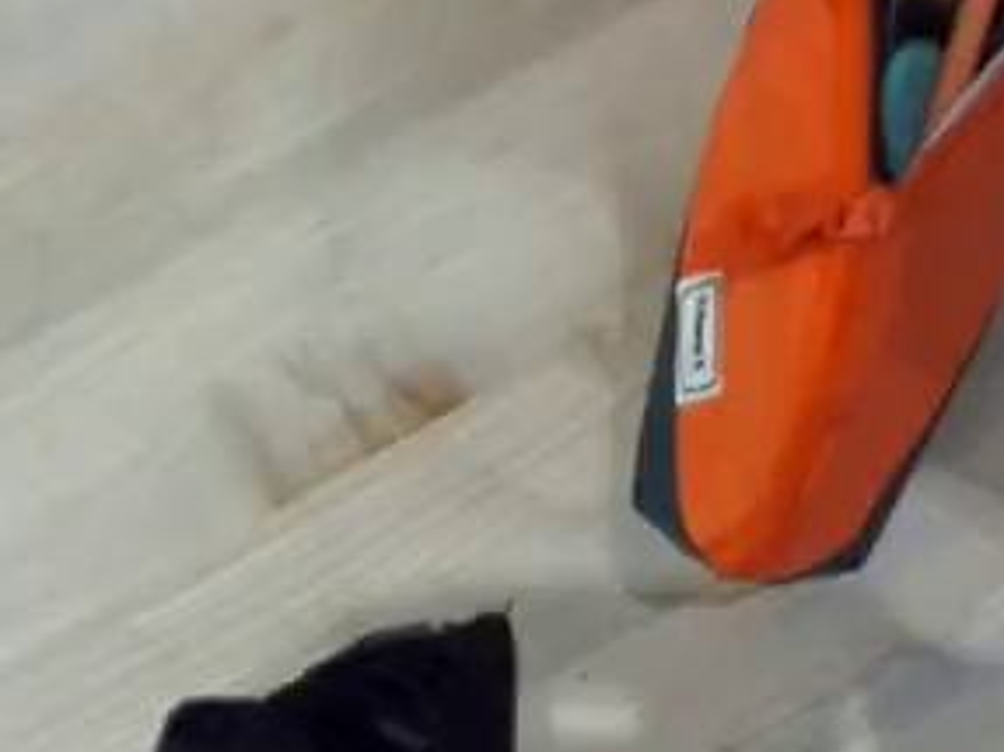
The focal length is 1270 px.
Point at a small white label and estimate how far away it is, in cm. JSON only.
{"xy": [697, 292], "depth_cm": 37.4}
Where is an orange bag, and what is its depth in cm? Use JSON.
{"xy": [848, 267], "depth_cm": 32.2}
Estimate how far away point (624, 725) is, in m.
0.401
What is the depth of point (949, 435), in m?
0.411
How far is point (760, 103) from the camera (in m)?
0.357
